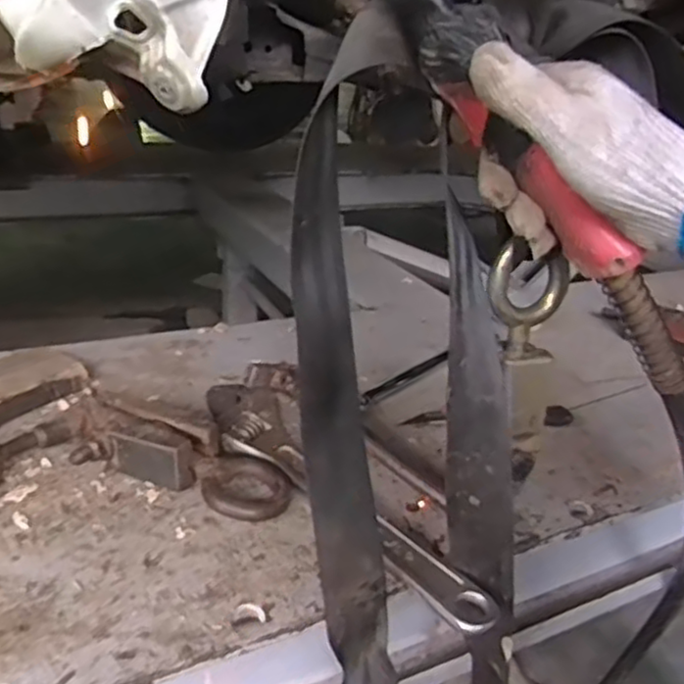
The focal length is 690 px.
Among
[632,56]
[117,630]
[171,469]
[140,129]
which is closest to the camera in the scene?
[632,56]

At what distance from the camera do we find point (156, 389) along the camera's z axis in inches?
29.29

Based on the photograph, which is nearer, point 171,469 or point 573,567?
point 171,469

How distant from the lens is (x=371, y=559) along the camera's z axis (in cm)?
47.5

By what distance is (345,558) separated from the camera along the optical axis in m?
0.469

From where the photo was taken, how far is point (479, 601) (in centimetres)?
48.1

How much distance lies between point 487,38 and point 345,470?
0.894 ft

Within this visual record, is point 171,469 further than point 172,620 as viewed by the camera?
Yes

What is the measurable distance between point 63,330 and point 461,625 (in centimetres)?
201.9

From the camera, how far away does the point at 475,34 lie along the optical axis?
35.8 cm

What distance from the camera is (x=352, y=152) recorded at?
2163mm

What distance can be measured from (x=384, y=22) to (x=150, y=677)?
0.404m

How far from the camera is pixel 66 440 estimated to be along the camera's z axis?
60.6cm

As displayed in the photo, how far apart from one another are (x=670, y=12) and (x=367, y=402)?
974 millimetres

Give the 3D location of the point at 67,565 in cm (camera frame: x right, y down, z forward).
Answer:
(-19.3, 15.8, 50.4)

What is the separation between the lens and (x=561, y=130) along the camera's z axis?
13.40 inches

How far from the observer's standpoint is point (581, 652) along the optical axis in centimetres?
113.2

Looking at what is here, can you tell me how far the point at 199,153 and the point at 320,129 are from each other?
62.09 inches

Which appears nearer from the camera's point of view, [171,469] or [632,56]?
[632,56]

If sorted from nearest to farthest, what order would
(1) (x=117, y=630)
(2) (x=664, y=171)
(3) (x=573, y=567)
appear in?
(2) (x=664, y=171) < (1) (x=117, y=630) < (3) (x=573, y=567)

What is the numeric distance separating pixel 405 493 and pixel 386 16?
1.251 ft

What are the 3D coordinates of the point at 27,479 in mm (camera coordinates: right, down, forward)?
(-257, 113, 590)

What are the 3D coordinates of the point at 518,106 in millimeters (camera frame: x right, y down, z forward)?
(89, -118, 344)
